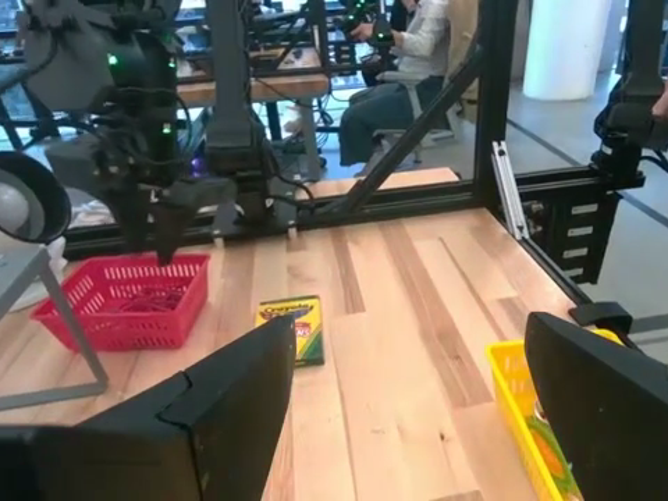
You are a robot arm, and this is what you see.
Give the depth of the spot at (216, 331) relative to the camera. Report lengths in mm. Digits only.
509
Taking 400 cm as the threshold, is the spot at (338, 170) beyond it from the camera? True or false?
False.
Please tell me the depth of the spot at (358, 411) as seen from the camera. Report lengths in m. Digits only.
0.392
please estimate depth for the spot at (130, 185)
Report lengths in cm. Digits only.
44.1
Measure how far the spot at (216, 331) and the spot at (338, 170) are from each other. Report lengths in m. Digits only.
2.322
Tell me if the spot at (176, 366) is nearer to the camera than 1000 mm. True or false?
True.
